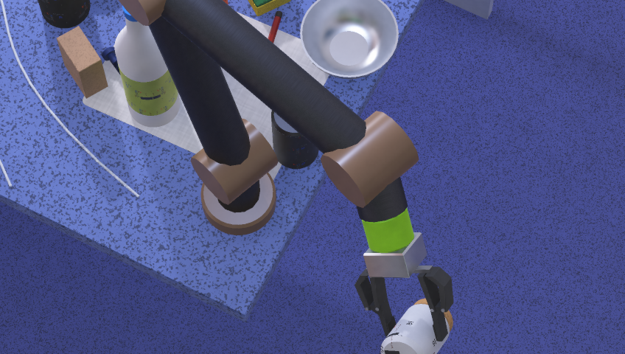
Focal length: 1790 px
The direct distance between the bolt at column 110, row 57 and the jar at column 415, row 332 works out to two feet.
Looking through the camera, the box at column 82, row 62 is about eight feet away.
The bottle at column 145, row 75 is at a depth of eight feet.
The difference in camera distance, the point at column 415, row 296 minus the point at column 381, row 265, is three feet.
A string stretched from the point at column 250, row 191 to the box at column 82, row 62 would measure one foot.
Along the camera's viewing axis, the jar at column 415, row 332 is seven feet out.
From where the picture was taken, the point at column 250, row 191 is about eight feet away.
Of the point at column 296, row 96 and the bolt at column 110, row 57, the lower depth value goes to the point at column 296, row 96.
